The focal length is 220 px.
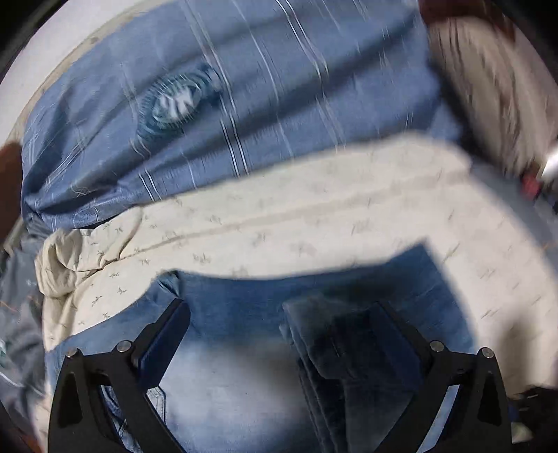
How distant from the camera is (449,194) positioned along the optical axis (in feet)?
0.671

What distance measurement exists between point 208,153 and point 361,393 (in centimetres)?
34.6

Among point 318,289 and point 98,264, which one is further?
point 98,264

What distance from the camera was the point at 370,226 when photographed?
0.689ft

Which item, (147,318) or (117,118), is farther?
(117,118)

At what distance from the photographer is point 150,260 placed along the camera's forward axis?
10.23 inches

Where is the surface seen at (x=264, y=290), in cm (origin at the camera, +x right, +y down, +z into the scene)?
(-1.2, 4.2, 17.3)

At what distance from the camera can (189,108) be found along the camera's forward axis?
0.855ft

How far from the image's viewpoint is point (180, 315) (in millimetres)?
95

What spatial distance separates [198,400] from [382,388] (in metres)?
0.135

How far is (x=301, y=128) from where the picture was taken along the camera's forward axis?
298 mm

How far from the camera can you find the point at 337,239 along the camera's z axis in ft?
0.690

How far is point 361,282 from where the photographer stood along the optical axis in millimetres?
164

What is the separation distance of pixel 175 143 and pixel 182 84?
108 mm

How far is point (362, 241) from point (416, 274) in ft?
0.209

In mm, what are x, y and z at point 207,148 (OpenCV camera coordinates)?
(-109, -140, 295)

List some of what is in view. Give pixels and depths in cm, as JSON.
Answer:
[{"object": "jeans", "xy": [237, 348], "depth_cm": 15.2}]

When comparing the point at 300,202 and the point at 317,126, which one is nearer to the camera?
the point at 300,202
